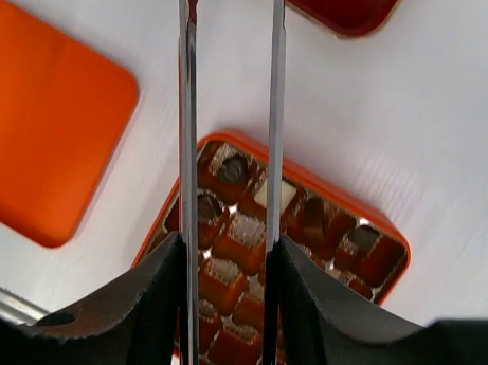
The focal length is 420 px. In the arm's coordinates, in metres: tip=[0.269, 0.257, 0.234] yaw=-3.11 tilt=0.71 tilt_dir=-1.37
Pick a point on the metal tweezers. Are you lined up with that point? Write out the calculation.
Metal tweezers: at (186, 349)
Spot straight below the gripper: (265, 173)
Error right in the picture: about -0.008 m
Error up in the picture: about -0.024 m
Picture right, in the arm's axes = (cos(yaw), sin(yaw)) = (cos(-3.11), sin(-3.11)) = (-1.000, -0.032)
Picture up, in the arm's axes = (-sin(yaw), cos(yaw)) = (0.032, -1.000)
Move = error right * picture right + error up * picture up = -0.008 * (-1.000, -0.032) + (-0.024) * (0.032, -1.000) = (0.007, 0.024) m
Target = tip + move = (0.269, 0.257) + (0.007, 0.024) = (0.276, 0.281) m
Distance to move = sqrt(0.007^2 + 0.024^2) = 0.025 m
Lined up (within 0.02 m)? 0.025 >= 0.02, so no
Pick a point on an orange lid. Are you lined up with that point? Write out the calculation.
Orange lid: at (19, 114)
Spot straight below the gripper: (265, 173)
Error right in the picture: about -0.227 m
Error up in the picture: about 0.045 m
Picture right, in the arm's axes = (cos(yaw), sin(yaw)) = (cos(-3.11), sin(-3.11)) = (-1.000, -0.032)
Picture up, in the arm's axes = (-sin(yaw), cos(yaw)) = (0.032, -1.000)
Move = error right * picture right + error up * picture up = -0.227 * (-1.000, -0.032) + 0.045 * (0.032, -1.000) = (0.228, -0.038) m
Target = tip + move = (0.269, 0.257) + (0.228, -0.038) = (0.497, 0.219) m
Distance to move = sqrt(0.228^2 + (-0.038)^2) = 0.231 m
Lined up (within 0.02 m)? 0.231 >= 0.02, so no
